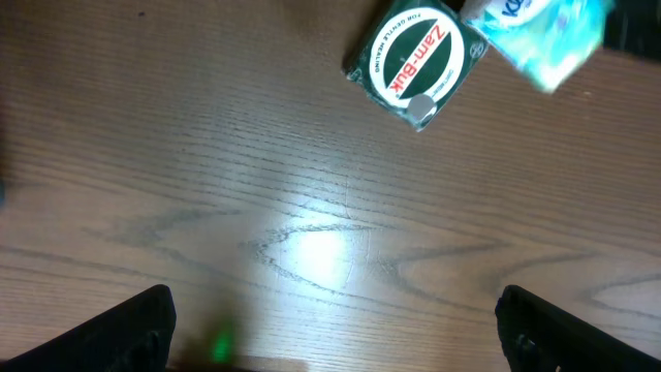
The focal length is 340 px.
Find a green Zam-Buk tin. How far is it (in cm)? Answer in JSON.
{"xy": [418, 55], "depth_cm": 19.3}
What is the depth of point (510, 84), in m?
0.226
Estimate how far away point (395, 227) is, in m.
0.273
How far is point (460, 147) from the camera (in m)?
0.244
